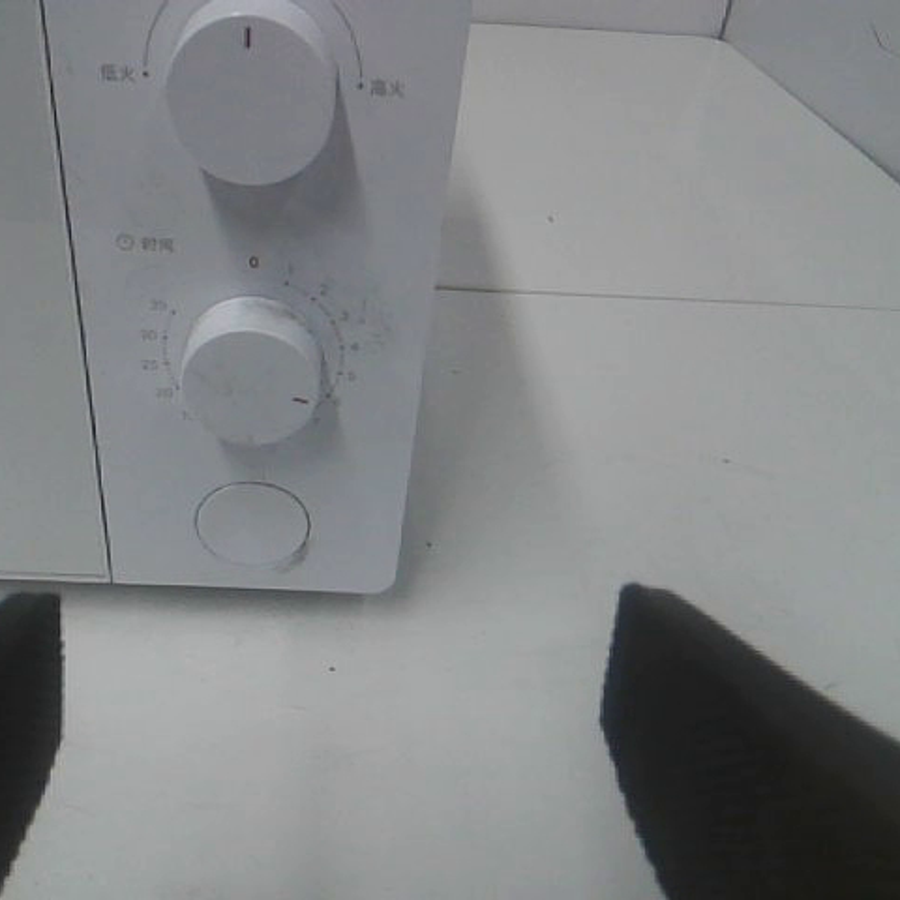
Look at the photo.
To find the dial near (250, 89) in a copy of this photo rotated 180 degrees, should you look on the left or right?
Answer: right
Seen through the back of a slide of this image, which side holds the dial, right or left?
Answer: right
